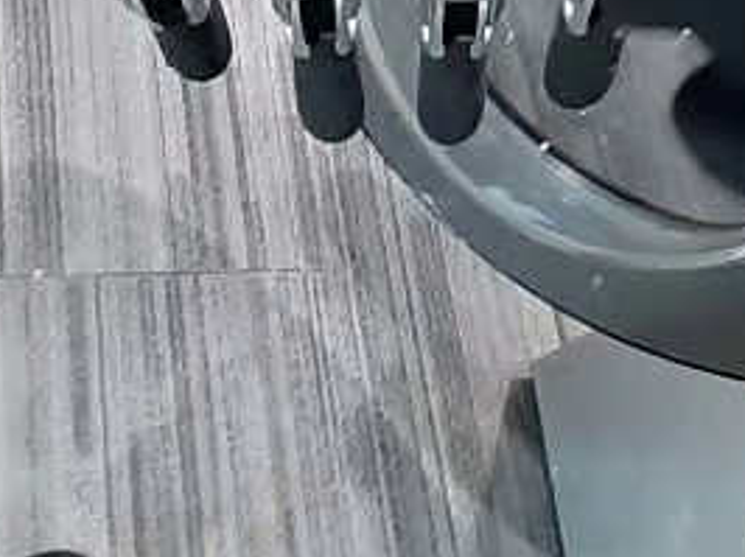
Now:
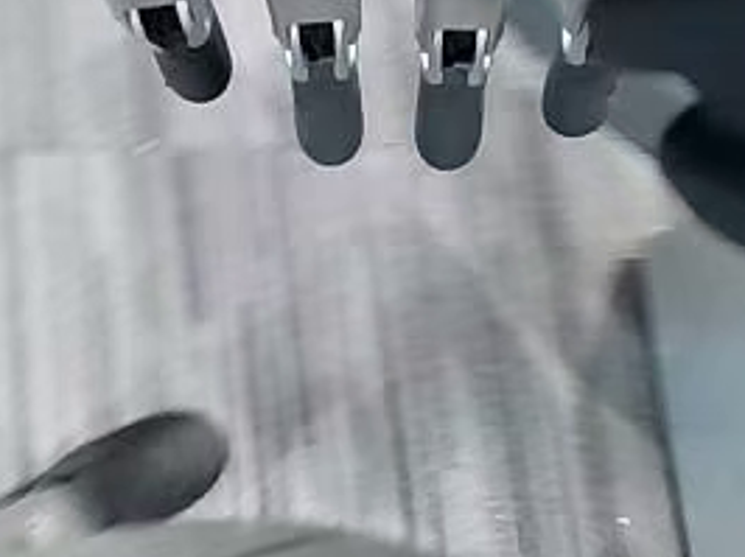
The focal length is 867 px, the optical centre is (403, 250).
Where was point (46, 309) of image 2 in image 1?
out of view
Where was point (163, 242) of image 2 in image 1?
[51, 370]
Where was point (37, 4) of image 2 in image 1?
out of view
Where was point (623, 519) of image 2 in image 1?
out of view
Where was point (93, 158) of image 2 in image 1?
out of view
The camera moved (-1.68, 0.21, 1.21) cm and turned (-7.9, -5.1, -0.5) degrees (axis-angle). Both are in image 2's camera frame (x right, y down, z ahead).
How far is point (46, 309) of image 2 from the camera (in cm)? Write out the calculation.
In image 1: out of view, so can't triangulate
Depth by eye ≈ 50.5 cm
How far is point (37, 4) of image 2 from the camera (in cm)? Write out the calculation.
In image 1: out of view, so can't triangulate
Depth by eye ≈ 54.1 cm
